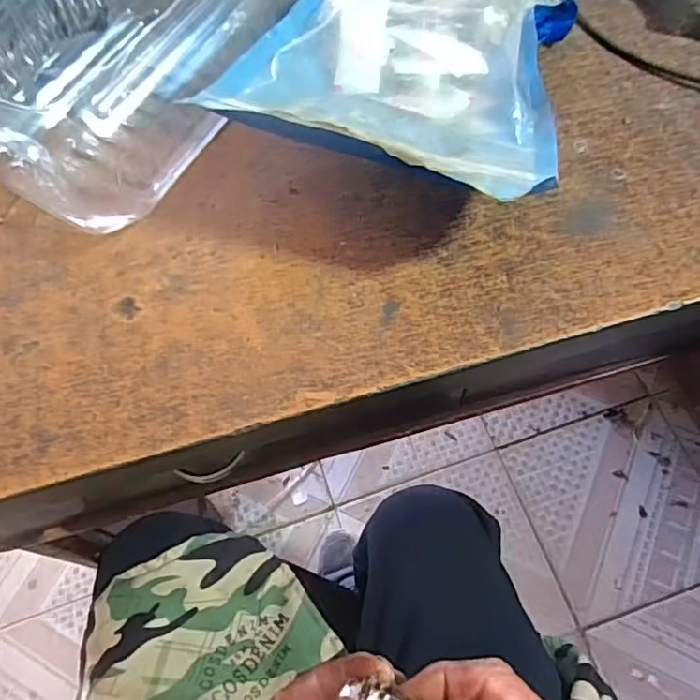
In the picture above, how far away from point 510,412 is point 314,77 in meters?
0.905

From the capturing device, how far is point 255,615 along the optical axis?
0.502m

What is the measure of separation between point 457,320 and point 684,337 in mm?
291

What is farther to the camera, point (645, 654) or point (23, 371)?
point (645, 654)

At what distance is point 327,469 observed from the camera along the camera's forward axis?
1.071 meters

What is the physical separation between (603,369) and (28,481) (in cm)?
40.9

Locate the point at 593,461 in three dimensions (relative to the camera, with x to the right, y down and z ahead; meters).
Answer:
(0.438, 0.200, 1.058)

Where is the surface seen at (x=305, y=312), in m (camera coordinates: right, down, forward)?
(-0.021, -0.017, 0.270)

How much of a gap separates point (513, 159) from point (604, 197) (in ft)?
0.211

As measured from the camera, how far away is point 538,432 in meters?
1.092

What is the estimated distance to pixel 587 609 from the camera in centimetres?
95.1

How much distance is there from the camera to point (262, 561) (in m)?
0.519

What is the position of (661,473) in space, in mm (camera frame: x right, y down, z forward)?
(551, 219, 1041)

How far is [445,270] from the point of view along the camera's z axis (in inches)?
10.81

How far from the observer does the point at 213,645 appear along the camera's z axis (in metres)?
0.486

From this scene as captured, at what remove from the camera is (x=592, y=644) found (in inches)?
36.67

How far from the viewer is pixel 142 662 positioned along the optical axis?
1.523 ft

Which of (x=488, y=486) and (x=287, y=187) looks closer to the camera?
(x=287, y=187)

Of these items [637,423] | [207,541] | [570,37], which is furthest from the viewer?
[637,423]

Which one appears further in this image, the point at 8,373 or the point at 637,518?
the point at 637,518

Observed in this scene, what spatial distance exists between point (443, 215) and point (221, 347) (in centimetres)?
12.5

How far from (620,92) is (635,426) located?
905 mm

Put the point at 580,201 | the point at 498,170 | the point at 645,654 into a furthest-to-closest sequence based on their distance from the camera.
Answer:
the point at 645,654, the point at 580,201, the point at 498,170
